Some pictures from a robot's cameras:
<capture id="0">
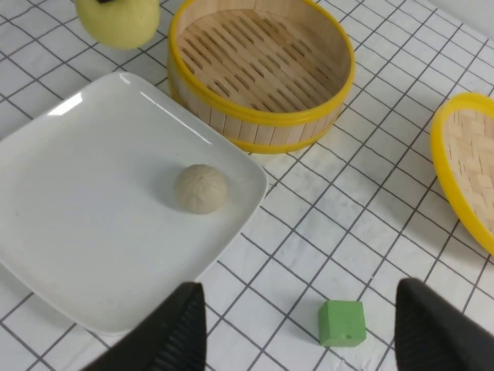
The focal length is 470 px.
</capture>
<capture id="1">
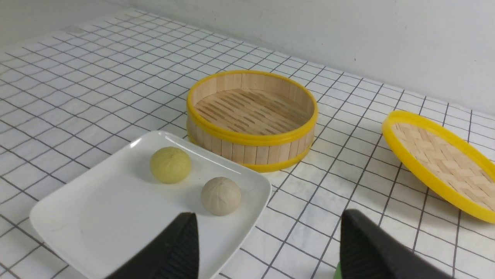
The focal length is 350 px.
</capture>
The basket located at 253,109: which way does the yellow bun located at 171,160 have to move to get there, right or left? right
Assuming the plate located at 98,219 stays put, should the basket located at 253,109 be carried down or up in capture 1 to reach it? down
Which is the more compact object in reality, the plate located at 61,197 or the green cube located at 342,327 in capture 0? green cube
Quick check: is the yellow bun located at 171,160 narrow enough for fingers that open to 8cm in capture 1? yes
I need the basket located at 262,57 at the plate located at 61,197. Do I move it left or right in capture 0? left
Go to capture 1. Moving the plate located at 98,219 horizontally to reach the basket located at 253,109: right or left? right
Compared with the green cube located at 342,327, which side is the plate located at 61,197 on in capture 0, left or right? left
